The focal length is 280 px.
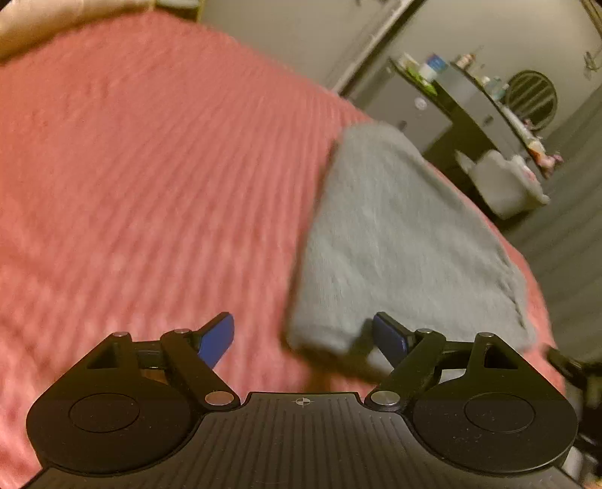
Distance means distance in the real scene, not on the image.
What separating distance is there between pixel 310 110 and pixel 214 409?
39.7cm

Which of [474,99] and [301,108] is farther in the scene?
[474,99]

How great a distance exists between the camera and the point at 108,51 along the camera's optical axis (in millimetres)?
229

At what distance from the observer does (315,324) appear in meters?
0.162

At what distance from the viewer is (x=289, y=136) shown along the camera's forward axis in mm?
311

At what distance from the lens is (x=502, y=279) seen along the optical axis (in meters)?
0.263

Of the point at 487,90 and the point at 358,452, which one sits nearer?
the point at 358,452

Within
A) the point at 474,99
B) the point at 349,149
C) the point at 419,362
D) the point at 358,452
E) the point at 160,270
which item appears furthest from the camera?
the point at 474,99

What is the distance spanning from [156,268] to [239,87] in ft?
0.899

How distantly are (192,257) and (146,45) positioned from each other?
13.29 inches

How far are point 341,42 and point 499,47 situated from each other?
987 mm

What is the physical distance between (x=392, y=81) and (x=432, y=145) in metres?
0.423

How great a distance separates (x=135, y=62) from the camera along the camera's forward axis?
0.808 feet

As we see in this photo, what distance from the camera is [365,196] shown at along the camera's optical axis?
0.782ft

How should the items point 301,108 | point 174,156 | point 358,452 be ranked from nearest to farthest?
point 358,452, point 174,156, point 301,108

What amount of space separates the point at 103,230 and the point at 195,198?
7.6cm

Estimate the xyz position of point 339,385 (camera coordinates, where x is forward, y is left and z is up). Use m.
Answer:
(0.185, -0.027, -0.097)

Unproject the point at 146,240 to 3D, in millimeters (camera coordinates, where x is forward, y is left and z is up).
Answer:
(168, 104, 7)

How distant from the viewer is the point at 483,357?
7.1cm

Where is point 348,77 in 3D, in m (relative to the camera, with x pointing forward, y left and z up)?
(1.263, -0.240, 0.906)

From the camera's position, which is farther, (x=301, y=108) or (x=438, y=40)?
(x=438, y=40)

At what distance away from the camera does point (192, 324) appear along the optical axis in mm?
158

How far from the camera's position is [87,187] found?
15.9 centimetres
